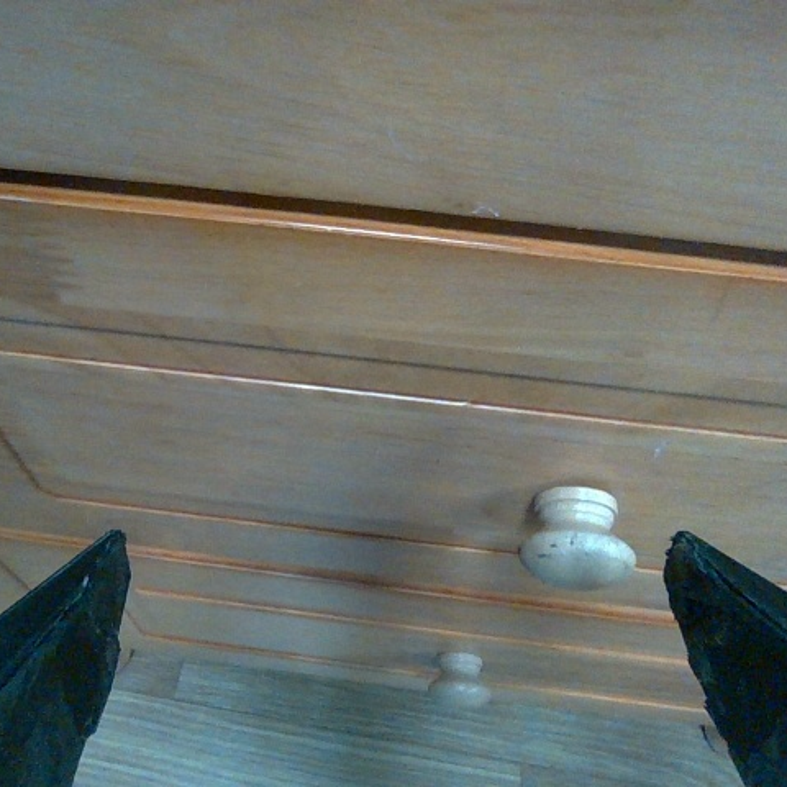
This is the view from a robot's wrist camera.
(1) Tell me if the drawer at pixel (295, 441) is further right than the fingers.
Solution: No
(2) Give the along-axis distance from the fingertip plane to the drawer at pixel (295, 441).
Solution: About 4.8cm
